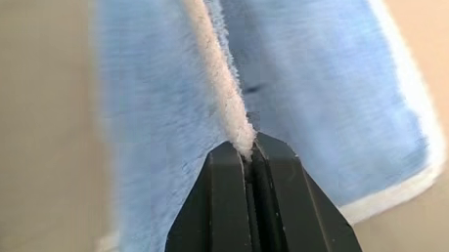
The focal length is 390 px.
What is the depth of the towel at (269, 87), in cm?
18.3
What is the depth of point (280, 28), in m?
0.19
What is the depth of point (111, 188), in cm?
15.1
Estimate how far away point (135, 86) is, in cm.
15.4
